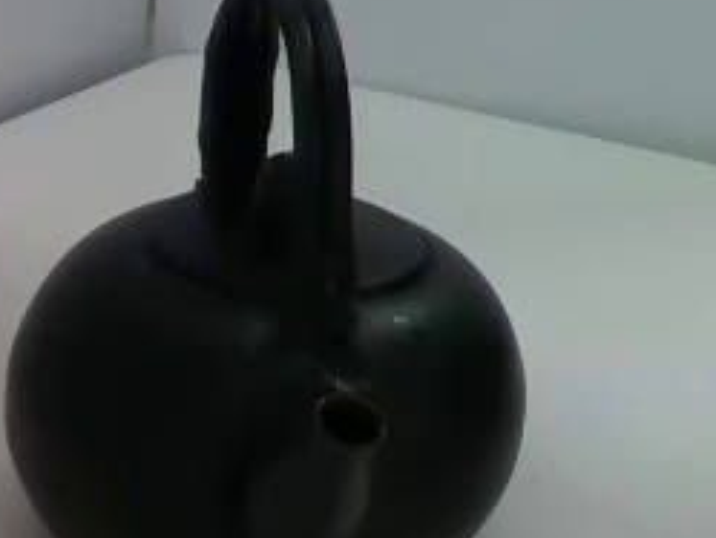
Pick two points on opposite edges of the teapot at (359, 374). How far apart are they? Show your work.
Real span ≈ 12.2 cm
Opposite edges: (114, 219), (510, 470)
Span in pixels = √((510 - 114)² + (470 - 219)²) = 469 px
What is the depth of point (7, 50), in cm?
80.7
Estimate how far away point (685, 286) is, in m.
0.72
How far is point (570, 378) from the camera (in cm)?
61.6
